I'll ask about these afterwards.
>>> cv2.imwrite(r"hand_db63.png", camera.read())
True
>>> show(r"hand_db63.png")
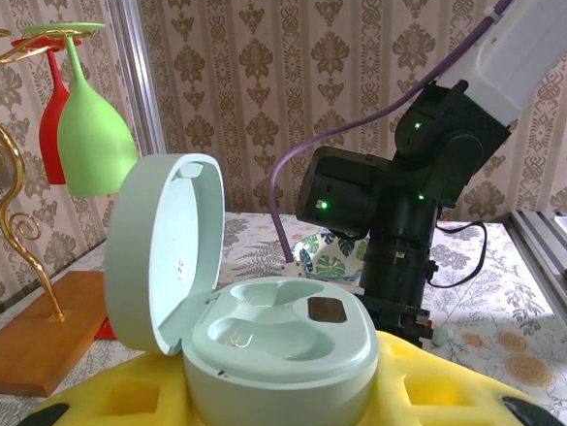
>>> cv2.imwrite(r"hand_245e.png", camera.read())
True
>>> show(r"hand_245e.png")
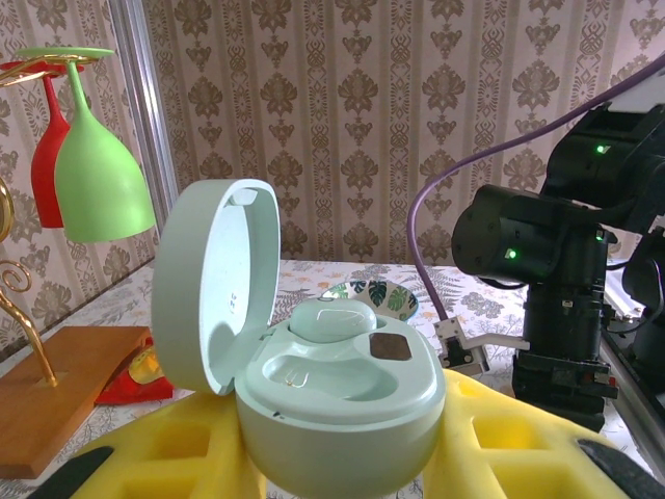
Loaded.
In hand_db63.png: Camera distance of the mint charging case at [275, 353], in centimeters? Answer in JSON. {"result_cm": 7.6}
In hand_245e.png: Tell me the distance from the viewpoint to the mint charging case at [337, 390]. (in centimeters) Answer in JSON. {"result_cm": 7.1}
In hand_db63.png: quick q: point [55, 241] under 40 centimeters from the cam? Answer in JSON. {"result": false}
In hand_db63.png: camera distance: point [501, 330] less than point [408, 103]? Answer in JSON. {"result": true}
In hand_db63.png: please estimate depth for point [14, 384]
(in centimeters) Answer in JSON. {"result_cm": 37.4}
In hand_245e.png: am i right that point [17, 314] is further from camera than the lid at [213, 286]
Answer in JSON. {"result": true}
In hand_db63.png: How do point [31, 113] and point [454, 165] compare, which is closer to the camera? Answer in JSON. {"result": "point [454, 165]"}
